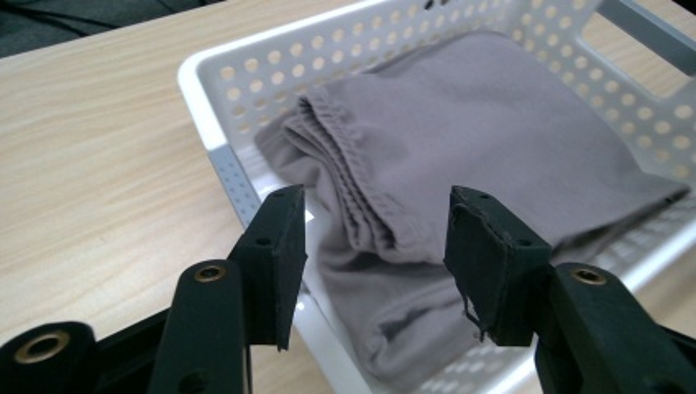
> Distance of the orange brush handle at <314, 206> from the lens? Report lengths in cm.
This photo doesn't show any orange brush handle.
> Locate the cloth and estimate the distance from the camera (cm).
<460, 148>, 24.4 cm
